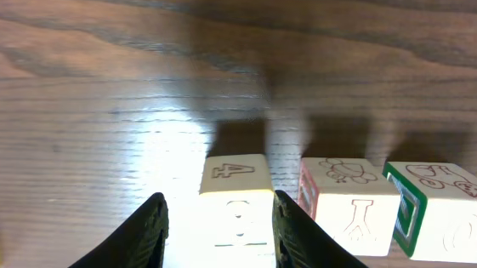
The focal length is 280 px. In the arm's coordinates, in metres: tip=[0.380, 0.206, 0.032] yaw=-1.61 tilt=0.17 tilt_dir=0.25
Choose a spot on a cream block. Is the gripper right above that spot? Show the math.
Cream block: pixel (236, 178)
Where the gripper would land: (215, 197)
Gap right in the picture ≈ 0.009 m
Gap up in the picture ≈ 0.003 m
Picture right, in the arm's axes = (cos(yaw), sin(yaw)) = (cos(-1.61), sin(-1.61)) = (-0.039, -0.999)
Picture up, in the arm's axes = (-sin(yaw), cos(yaw)) = (0.999, -0.039)
Move = gap right × picture right + gap up × picture up = 0.009 × (-0.039, -0.999) + 0.003 × (0.999, -0.039) = (0.003, -0.009) m
New position = tip + move = (0.380, 0.206) + (0.003, -0.009) = (0.383, 0.197) m
Length of the move = √(0.003² + (-0.009)²) = 0.009 m
Lined up (within 0.02 m)? 0.009 < 0.02, so yes
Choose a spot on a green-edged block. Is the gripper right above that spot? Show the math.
Green-edged block: pixel (437, 204)
Where the gripper would land: (215, 197)
Gap right in the picture ≈ 0.082 m
Gap up in the picture ≈ 0.000 m
Picture right, in the arm's axes = (cos(yaw), sin(yaw)) = (cos(-1.61), sin(-1.61)) = (-0.039, -0.999)
Picture up, in the arm's axes = (-sin(yaw), cos(yaw)) = (0.999, -0.039)
Move = gap right × picture right + gap up × picture up = 0.082 × (-0.039, -0.999) + 0.000 × (0.999, -0.039) = (-0.003, -0.082) m
New position = tip + move = (0.380, 0.206) + (-0.003, -0.082) = (0.377, 0.124) m
Length of the move = √((-0.003)² + (-0.082)²) = 0.082 m
Lined up (within 0.02 m)? 0.082 ≥ 0.02, so no
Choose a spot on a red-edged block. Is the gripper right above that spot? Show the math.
Red-edged block: pixel (349, 196)
Where the gripper would land: (215, 197)
Gap right in the picture ≈ 0.050 m
Gap up in the picture ≈ 0.002 m
Picture right, in the arm's axes = (cos(yaw), sin(yaw)) = (cos(-1.61), sin(-1.61)) = (-0.039, -0.999)
Picture up, in the arm's axes = (-sin(yaw), cos(yaw)) = (0.999, -0.039)
Move = gap right × picture right + gap up × picture up = 0.050 × (-0.039, -0.999) + 0.002 × (0.999, -0.039) = (0.000, -0.050) m
New position = tip + move = (0.380, 0.206) + (0.000, -0.050) = (0.380, 0.156) m
Length of the move = √(0.000² + (-0.050)²) = 0.050 m
Lined up (within 0.02 m)? 0.050 ≥ 0.02, so no
